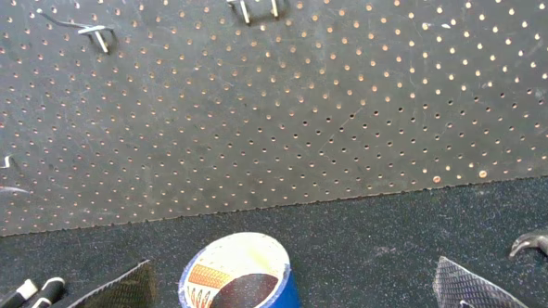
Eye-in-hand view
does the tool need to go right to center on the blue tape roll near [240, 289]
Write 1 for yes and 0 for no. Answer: 0
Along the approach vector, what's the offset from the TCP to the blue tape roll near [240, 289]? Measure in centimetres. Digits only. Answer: 11.9
